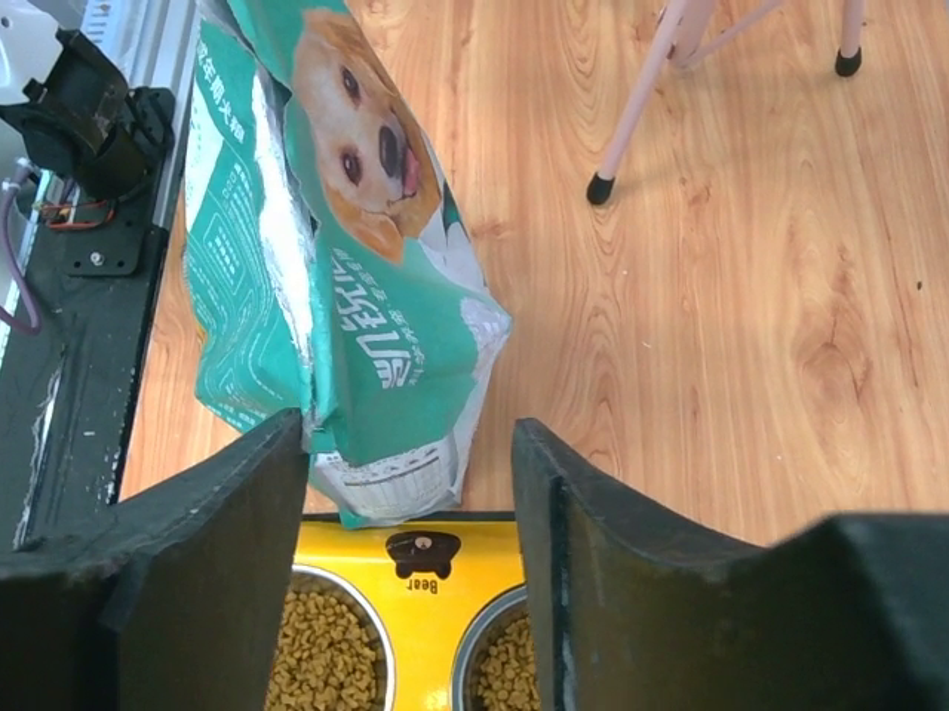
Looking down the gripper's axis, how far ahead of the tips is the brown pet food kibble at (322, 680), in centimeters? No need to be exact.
2cm
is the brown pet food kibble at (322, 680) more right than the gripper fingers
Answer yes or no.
No
